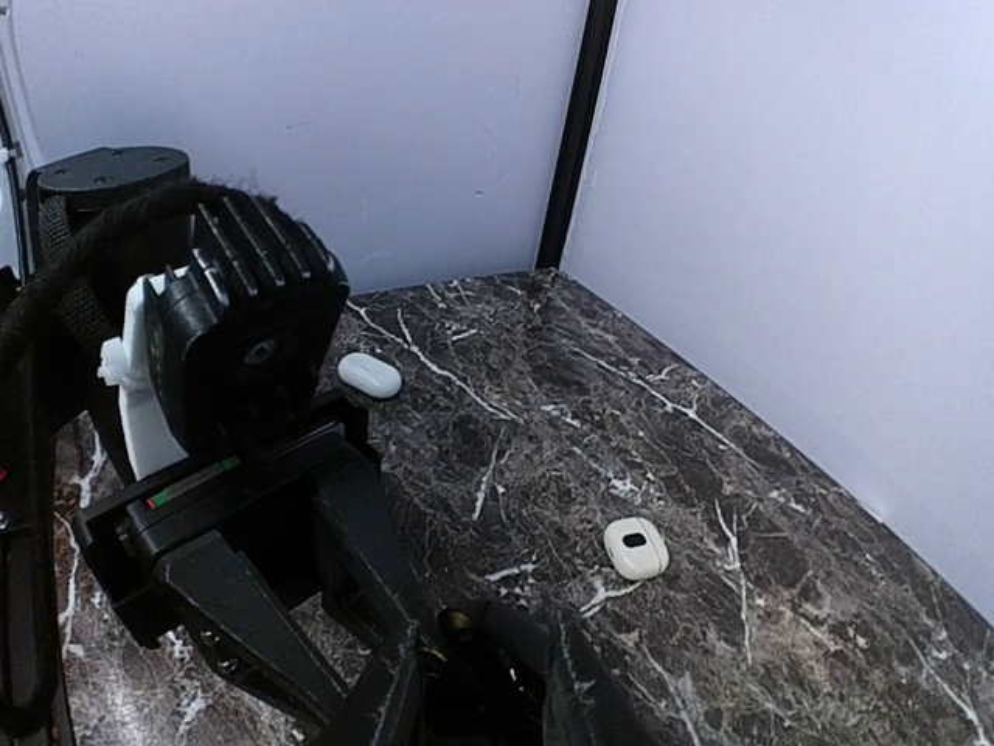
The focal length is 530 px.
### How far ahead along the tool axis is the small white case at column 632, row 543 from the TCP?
22.3 cm

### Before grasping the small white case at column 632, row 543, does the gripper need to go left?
no

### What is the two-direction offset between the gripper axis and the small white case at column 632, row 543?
right 11.2 cm / down 18.9 cm

